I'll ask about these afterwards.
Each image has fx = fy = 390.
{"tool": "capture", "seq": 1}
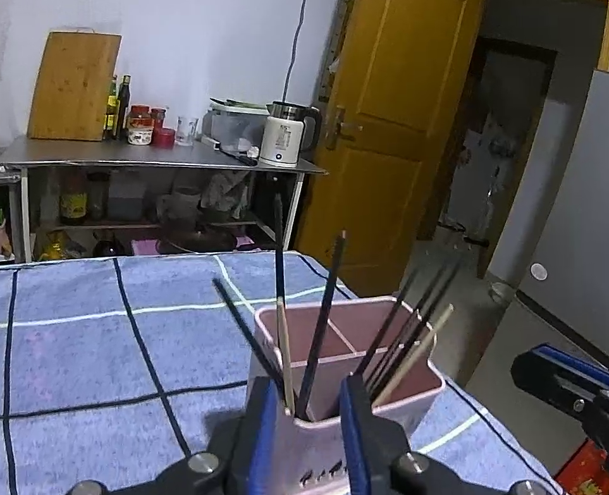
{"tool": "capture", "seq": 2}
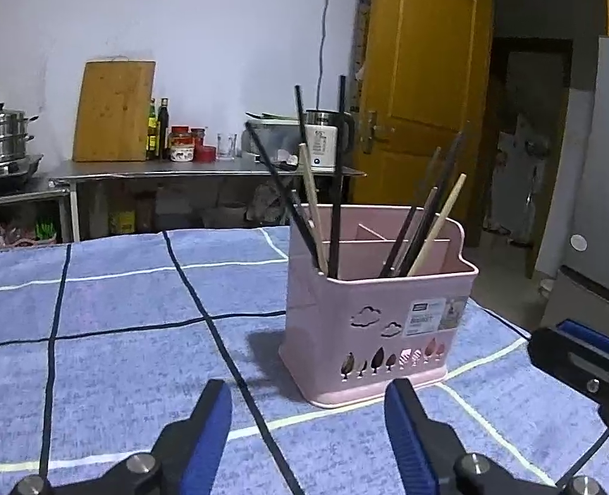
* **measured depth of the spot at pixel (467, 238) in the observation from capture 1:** 3.7 meters
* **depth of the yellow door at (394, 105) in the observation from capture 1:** 1.7 meters
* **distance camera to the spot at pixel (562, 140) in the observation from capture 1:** 2.3 meters
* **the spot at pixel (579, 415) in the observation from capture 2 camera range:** 0.3 meters
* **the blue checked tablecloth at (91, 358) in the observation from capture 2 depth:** 0.3 meters
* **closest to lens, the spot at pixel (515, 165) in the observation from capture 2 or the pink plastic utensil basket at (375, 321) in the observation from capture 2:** the pink plastic utensil basket at (375, 321) in the observation from capture 2
